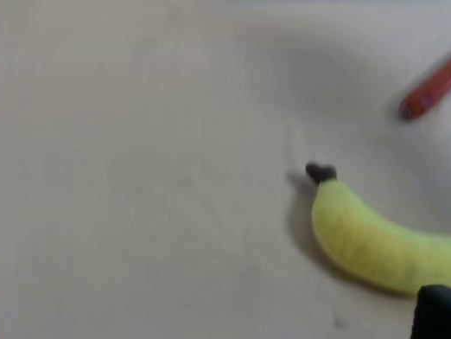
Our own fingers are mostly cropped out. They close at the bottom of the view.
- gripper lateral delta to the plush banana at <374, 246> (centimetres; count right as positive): 14
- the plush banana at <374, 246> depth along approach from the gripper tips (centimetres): 26
